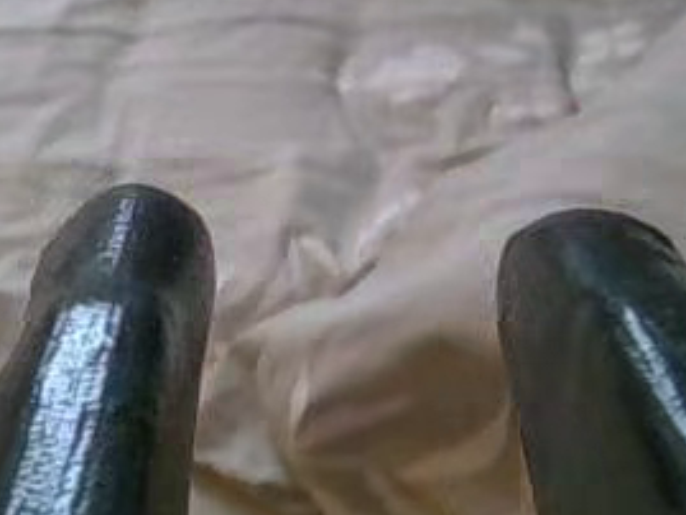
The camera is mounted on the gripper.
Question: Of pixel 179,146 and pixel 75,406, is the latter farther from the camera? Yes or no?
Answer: No

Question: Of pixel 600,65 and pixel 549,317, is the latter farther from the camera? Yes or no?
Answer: No

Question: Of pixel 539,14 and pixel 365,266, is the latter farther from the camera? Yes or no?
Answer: No

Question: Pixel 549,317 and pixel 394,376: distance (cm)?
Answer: 27 cm or so.

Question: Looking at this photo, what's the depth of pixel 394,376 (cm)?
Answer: That's 36 cm.

